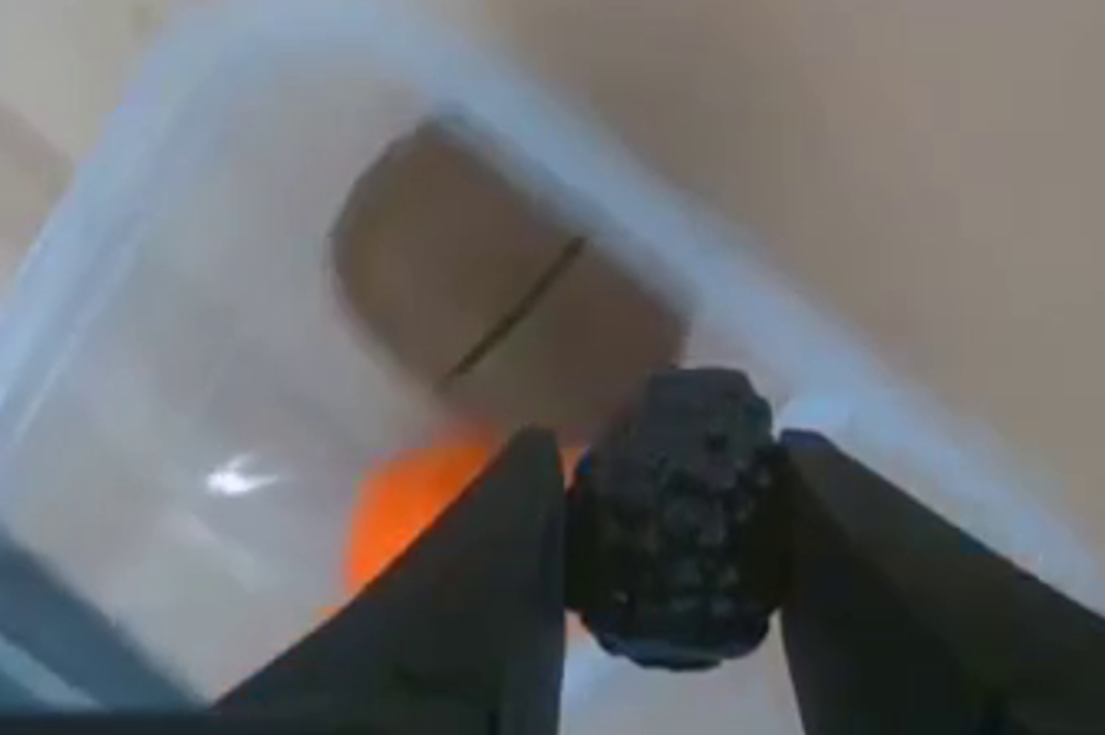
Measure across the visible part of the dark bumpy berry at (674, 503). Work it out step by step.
Actual span: about 2.9 cm
Opposite edges: (674, 370), (674, 670)
Apparent span = 670 - 370 = 300 px
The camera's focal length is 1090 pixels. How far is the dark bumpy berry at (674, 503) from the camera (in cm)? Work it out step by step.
Depth = focal length * actual span / apparent span = 1090 * 2.9 / 300 = 10.5 cm
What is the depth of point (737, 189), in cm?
21.3
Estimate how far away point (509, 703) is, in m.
0.060
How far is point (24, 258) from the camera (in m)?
0.237
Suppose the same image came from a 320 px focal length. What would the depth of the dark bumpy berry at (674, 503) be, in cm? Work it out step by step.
Depth = focal length * actual span / apparent span = 320 * 2.9 / 300 = 3.1 cm
